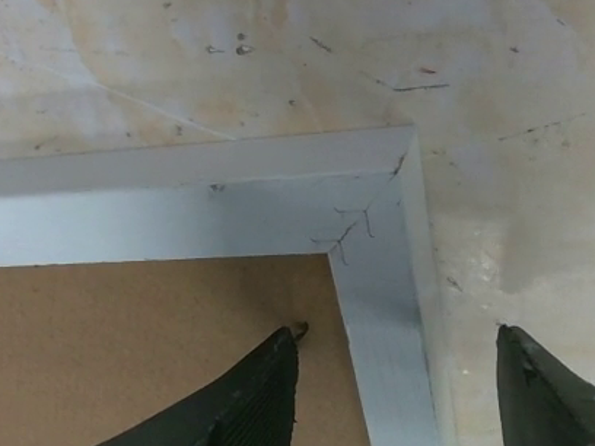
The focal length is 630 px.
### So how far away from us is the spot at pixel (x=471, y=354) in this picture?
The spot at pixel (x=471, y=354) appears at a camera distance of 6.5 in.

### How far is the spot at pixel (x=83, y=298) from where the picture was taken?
The camera's distance to the spot at pixel (x=83, y=298) comes out to 6.6 in.

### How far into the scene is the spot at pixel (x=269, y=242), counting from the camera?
The spot at pixel (x=269, y=242) is at a depth of 5.3 in.

